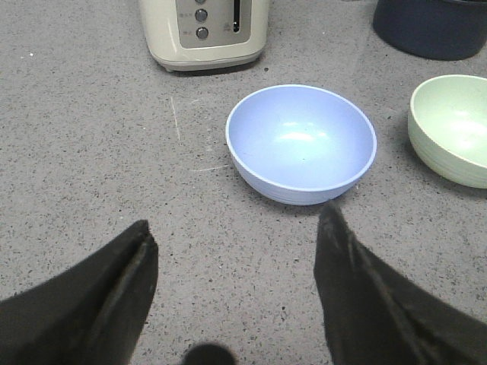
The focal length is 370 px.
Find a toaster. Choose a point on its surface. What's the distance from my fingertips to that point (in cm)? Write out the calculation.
Where the fingertips would meet: at (242, 273), depth ≈ 11.6 cm
Toaster: at (192, 34), depth ≈ 42.2 cm
Ahead = object depth - fingertip depth = 42.2 - 11.6 = 30.6 cm
Right of the fingertips ≈ -5.8 cm
Down from the fingertips ≈ -18.2 cm
Straight-line distance = √(ahead² + right² + down²) = √(30.6² + (-5.8)² + (-18.2)²) = 36.1 cm
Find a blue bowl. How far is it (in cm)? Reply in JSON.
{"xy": [301, 144], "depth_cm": 38.8}
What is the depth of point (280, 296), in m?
0.293
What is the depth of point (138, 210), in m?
0.341
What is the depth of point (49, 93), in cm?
44.4
